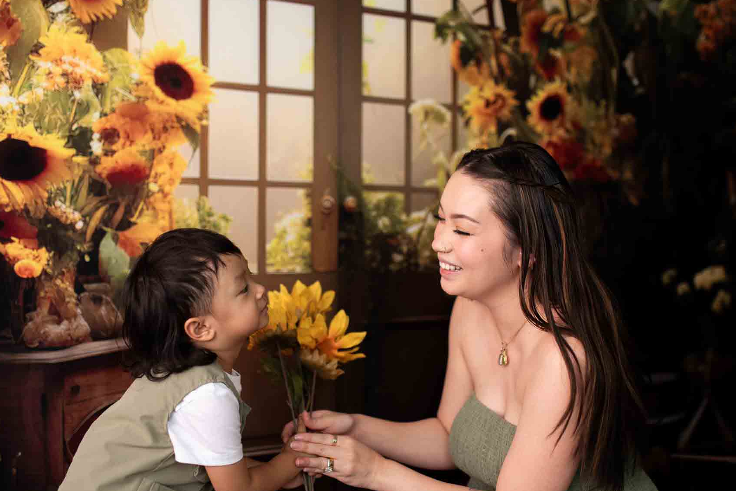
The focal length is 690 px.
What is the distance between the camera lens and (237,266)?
4.33ft

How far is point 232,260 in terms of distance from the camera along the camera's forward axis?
4.32 ft

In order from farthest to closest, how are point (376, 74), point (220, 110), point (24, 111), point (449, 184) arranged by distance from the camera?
point (376, 74) > point (220, 110) > point (24, 111) > point (449, 184)

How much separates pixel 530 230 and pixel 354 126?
156 centimetres

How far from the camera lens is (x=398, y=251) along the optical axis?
9.02 ft

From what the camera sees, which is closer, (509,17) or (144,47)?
(144,47)

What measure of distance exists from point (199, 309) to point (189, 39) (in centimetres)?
123

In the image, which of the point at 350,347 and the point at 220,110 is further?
the point at 220,110

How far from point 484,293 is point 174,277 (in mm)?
573

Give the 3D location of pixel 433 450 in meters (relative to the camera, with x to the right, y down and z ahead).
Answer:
(0.14, 0.44, 1.48)

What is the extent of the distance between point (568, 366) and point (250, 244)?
4.92 ft

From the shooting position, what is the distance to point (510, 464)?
1147 millimetres

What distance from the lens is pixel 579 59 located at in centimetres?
311

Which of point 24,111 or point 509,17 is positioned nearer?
point 24,111

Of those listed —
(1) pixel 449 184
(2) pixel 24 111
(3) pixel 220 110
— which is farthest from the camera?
(3) pixel 220 110

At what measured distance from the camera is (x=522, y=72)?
3037 mm

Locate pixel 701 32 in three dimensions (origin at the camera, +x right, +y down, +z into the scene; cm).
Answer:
(152, -97, 322)

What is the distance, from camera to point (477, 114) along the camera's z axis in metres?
2.96

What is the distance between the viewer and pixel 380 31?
2727 millimetres

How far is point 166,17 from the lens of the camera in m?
2.14

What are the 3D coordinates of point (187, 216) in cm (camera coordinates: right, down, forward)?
(-58, -9, 220)

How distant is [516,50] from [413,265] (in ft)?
3.49

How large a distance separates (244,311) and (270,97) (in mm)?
1306
